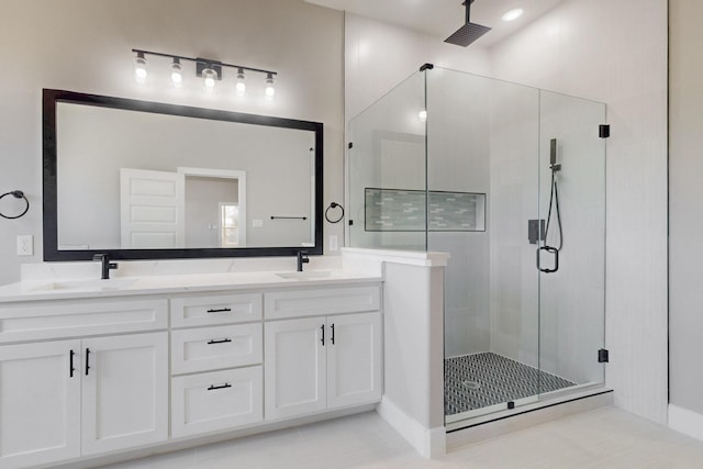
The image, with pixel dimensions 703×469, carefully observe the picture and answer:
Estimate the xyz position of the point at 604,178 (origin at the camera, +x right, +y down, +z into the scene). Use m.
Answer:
(1.74, -0.38, 2.46)

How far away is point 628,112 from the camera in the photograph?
2318mm

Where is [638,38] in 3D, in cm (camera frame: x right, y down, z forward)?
(180, -123, 226)

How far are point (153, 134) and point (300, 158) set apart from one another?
0.98 meters

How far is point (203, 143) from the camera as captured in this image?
245 cm

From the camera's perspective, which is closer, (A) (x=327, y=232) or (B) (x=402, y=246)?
(B) (x=402, y=246)

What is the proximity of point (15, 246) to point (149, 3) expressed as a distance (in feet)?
5.56

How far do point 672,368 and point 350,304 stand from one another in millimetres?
1905

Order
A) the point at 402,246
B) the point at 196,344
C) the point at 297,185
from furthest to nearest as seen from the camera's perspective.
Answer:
the point at 297,185 > the point at 402,246 > the point at 196,344

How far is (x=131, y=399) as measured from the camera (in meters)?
1.75

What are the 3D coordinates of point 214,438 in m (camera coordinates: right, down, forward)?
(-0.75, 1.13, 1.98)

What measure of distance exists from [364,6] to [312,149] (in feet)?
3.93

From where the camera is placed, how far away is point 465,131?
2.93m

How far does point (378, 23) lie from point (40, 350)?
3.11m

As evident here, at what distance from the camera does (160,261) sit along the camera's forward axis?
91.7 inches

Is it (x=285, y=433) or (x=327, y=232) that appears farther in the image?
(x=327, y=232)

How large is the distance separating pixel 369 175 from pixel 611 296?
6.11ft

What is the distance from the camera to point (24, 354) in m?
1.60

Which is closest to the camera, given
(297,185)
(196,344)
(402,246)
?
(196,344)

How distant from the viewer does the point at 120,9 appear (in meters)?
2.26

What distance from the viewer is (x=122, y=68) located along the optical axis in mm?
2266

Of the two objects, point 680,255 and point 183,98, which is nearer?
point 680,255

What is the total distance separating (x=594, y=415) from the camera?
7.45 feet
